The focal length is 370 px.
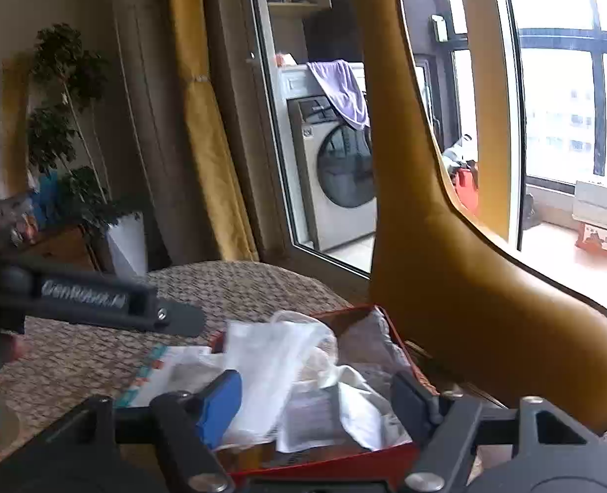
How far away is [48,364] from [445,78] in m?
2.721

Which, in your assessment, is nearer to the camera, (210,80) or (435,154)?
(435,154)

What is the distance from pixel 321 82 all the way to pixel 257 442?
179.0cm

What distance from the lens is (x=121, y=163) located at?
1.742 m

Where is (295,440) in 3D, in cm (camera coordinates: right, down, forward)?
(-0.7, 13.0, 22.4)

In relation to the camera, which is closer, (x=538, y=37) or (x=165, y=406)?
(x=165, y=406)

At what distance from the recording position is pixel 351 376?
27.1 cm

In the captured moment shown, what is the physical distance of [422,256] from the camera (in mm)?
683

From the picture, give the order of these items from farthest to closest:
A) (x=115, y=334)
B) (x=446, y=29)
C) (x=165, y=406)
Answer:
(x=446, y=29), (x=115, y=334), (x=165, y=406)

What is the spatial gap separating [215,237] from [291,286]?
46.83 inches

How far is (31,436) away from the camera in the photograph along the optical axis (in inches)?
12.80

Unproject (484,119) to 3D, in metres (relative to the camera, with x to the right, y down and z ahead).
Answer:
(0.404, -0.302, 0.728)

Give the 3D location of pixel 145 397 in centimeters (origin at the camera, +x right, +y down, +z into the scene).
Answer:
(-17.5, 15.9, 34.9)

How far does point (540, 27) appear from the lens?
157.6 cm

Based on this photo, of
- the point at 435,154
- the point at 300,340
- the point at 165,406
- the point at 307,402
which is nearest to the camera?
the point at 165,406

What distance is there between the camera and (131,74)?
151.2 centimetres

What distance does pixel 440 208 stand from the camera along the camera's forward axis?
67.6 centimetres

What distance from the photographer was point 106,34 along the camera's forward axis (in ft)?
4.829

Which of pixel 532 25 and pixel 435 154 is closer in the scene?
pixel 435 154

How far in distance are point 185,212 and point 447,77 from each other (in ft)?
6.559

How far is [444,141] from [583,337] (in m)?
2.290

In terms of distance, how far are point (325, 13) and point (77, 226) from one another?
1948mm

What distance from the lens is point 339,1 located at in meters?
1.945
